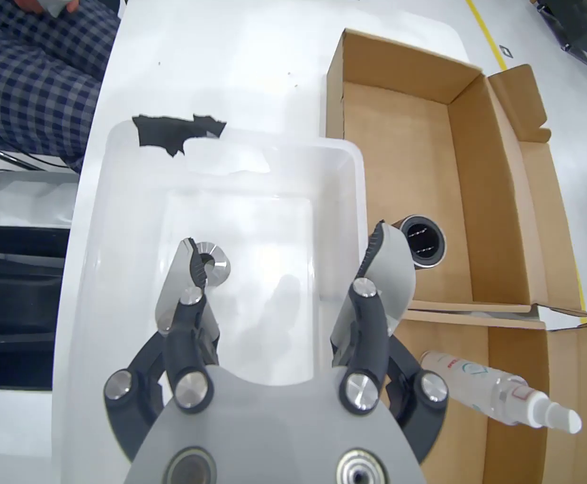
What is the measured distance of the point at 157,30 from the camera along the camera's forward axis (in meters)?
0.287

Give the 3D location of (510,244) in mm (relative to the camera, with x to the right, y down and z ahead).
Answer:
(248, 3, 250)

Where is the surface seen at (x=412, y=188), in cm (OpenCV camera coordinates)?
(16.0, -7.3, 30.3)

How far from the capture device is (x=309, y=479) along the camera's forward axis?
0.146 feet

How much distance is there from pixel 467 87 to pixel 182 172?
1.368 feet

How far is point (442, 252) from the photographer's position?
0.695ft

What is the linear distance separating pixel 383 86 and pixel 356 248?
294 millimetres

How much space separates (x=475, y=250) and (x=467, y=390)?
6.81 inches

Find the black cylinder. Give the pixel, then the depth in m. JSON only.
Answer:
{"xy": [423, 241], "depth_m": 0.222}

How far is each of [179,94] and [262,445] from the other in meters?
0.355

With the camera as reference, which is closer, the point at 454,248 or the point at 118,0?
the point at 454,248

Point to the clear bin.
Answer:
(356, 183)

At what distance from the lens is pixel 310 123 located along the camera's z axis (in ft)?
0.978

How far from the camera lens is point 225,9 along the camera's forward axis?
0.314 metres

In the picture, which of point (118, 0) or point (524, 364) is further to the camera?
point (118, 0)

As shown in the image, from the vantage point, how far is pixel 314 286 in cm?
25.5

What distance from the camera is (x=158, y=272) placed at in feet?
0.753

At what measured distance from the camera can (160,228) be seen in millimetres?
237

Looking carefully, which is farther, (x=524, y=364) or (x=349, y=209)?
(x=524, y=364)

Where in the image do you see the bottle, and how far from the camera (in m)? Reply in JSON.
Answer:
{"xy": [484, 389], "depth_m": 0.181}
